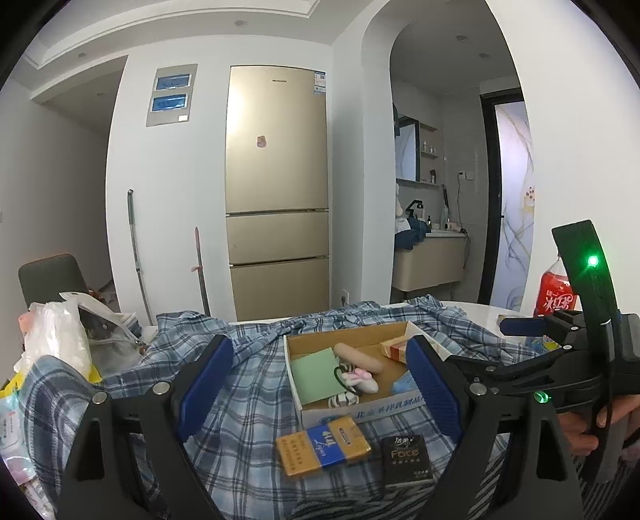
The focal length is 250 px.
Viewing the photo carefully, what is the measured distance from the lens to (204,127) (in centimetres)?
133.1

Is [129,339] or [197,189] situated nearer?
[129,339]

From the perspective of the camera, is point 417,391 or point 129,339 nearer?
point 417,391

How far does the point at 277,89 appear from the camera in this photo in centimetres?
100.2

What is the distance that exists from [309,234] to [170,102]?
4.612 feet

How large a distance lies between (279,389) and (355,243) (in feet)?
4.323

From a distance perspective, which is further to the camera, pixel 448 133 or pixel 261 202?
pixel 448 133

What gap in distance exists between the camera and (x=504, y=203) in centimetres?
158.6

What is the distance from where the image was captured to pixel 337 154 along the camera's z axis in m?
1.642

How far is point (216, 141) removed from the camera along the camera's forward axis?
138.9cm

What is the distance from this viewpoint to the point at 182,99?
1.207 m

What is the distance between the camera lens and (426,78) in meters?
1.635

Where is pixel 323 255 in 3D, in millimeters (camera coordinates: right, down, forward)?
(15, -77, 1311)

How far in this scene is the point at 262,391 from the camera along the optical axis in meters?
0.316

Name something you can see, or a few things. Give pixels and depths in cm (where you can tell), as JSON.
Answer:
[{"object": "plastic bag", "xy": [60, 340]}, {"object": "fridge", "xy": [278, 192], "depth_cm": 114.9}, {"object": "blue-orange pack", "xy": [322, 444], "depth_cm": 20.5}]

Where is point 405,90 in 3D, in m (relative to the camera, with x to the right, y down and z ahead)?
(0.802, -1.695, 1.767)

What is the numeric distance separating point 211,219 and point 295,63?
139.5 centimetres

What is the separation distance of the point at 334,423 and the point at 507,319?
217mm
